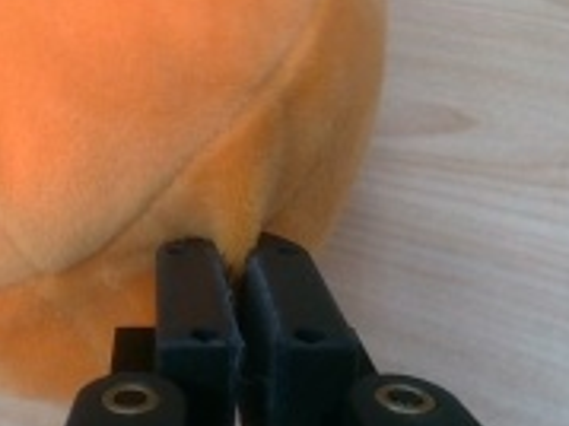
Would you say the surface at [430, 30] sits under 0.5 m away from the camera?
Yes
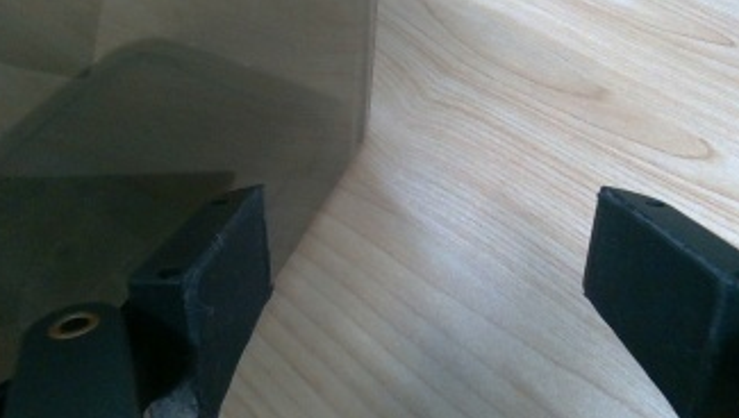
Would you say the surface at [178, 253] sits under 0.04 m away from the camera?
No
